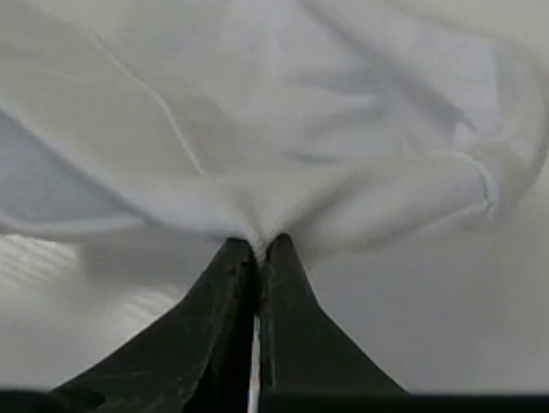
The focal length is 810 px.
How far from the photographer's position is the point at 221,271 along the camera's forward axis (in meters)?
0.124

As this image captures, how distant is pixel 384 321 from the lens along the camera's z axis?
1.258ft

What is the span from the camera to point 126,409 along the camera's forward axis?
0.243ft

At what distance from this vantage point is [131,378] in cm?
8.4

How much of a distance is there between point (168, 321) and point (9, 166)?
0.117m

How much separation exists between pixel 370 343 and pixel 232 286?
27.5 centimetres

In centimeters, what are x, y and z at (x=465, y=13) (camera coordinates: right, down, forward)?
(10.1, -10.2, 42.1)

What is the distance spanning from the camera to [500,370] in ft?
1.227

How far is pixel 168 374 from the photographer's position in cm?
8.5

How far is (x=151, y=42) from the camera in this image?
0.424 metres

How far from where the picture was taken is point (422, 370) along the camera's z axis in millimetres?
377

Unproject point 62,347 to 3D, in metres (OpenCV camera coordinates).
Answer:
(-0.100, 0.067, 0.393)

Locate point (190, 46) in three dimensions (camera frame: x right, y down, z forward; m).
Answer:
(-0.043, -0.084, 0.419)

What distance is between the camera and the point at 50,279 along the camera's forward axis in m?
0.402
